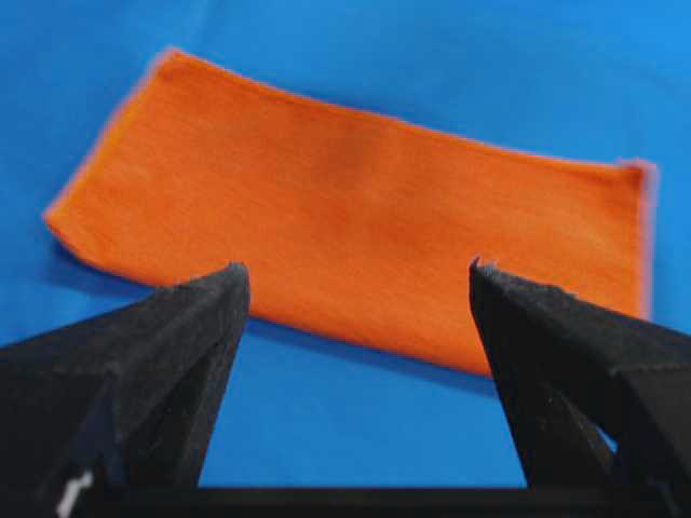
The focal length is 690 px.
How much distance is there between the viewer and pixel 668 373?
83mm

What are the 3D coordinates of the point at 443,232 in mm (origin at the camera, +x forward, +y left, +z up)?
(362, -58, 12)

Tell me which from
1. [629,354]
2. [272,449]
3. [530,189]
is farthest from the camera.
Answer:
[530,189]

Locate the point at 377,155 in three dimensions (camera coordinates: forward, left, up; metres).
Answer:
(0.388, -0.025, 0.056)

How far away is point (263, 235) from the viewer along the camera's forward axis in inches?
13.98

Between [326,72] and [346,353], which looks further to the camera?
[326,72]

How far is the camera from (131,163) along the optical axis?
376 millimetres

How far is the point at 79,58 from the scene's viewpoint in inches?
16.65

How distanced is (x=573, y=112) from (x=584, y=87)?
26mm

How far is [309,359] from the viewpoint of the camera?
326mm

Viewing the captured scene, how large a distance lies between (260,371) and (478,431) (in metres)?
0.10

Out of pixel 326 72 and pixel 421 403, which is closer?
pixel 421 403

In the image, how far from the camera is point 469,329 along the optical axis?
0.33 metres

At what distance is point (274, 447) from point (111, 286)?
11.5 cm

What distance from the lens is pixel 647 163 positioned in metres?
0.41

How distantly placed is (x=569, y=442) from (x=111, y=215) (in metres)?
0.29

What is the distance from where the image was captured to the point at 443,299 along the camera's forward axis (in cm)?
33.9

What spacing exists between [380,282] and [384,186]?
61 mm

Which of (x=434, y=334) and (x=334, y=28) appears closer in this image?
(x=434, y=334)

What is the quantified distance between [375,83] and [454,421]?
0.22m

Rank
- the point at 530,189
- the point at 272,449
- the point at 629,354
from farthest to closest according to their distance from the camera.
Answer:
the point at 530,189
the point at 272,449
the point at 629,354

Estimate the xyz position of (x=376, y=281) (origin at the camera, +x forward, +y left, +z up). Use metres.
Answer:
(0.343, -0.021, -0.013)

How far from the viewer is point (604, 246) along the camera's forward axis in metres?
0.37
